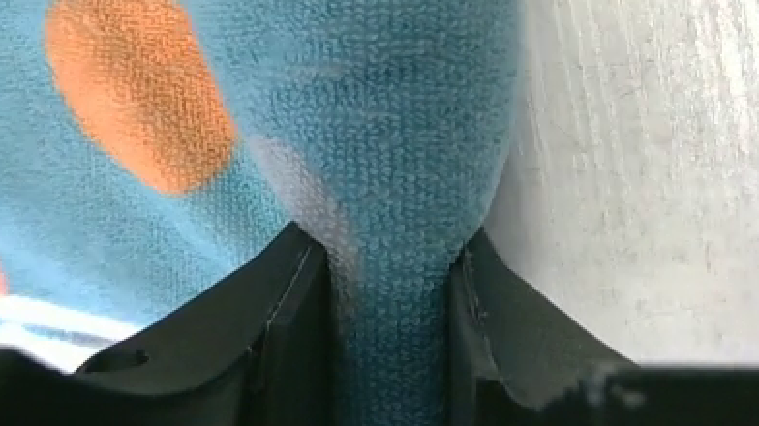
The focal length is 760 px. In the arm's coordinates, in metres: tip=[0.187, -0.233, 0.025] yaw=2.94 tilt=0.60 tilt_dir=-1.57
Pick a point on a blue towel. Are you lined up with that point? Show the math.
Blue towel: at (223, 22)
Spot straight below the gripper: (394, 220)
Error right in the picture ≈ -0.029 m
Error up in the picture ≈ 0.039 m
Picture right, in the arm's axes = (cos(yaw), sin(yaw)) = (cos(2.94), sin(2.94)) = (-0.980, 0.200)
Picture up, in the arm's axes = (-sin(yaw), cos(yaw)) = (-0.200, -0.980)
Move = error right × picture right + error up × picture up = -0.029 × (-0.980, 0.200) + 0.039 × (-0.200, -0.980) = (0.021, -0.044) m
New position = tip + move = (0.187, -0.233) + (0.021, -0.044) = (0.208, -0.277) m
Length of the move = √(0.021² + (-0.044)²) = 0.049 m
Lined up (within 0.02 m)? 0.049 ≥ 0.02, so no
